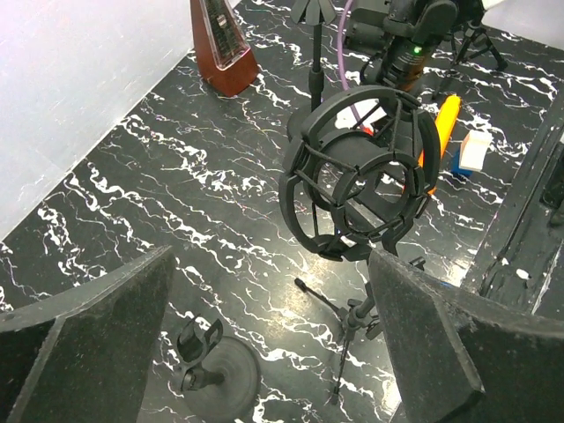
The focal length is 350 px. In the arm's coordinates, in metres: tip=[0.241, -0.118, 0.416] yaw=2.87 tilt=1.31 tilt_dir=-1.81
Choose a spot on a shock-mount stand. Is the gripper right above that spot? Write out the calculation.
Shock-mount stand: pixel (355, 317)
Spot straight below the gripper: (300, 341)
Gap right in the image ≈ 0.074 m
Gap up in the image ≈ 0.022 m
Image right, in the arm's axes = (cos(yaw), sin(yaw)) = (cos(2.87), sin(2.87)) = (-0.963, 0.268)
Image up, in the arm's axes = (-sin(yaw), cos(yaw)) = (-0.268, -0.963)
Move = gap right × image right + gap up × image up = 0.074 × (-0.963, 0.268) + 0.022 × (-0.268, -0.963) = (-0.077, -0.001) m
New position = tip + move = (0.241, -0.118) + (-0.077, -0.001) = (0.164, -0.119) m
Distance to move = √((-0.077)² + (-0.001)²) = 0.077 m
Lined up (within 0.02 m)? 0.077 ≥ 0.02, so no
